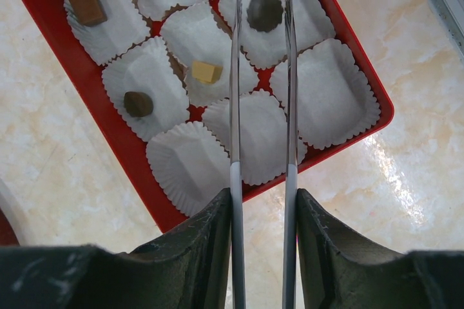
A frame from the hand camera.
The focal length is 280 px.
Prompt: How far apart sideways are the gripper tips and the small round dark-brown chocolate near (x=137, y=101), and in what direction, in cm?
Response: left: 12.2

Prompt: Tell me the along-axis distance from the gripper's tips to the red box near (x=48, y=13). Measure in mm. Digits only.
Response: 156

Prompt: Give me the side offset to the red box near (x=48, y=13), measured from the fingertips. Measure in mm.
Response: left: 181

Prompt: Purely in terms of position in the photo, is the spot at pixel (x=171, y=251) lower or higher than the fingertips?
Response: lower

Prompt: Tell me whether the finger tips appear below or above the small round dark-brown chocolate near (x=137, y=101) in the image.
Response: below

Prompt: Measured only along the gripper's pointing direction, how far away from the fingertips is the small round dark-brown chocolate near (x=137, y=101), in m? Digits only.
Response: 0.125

